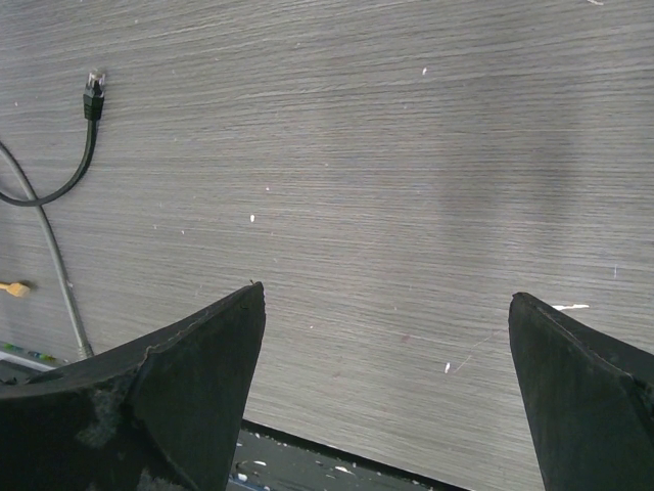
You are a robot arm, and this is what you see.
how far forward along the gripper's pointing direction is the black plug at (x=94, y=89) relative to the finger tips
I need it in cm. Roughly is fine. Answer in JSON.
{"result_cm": 26}

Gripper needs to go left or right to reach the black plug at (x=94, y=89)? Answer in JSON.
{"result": "left"}

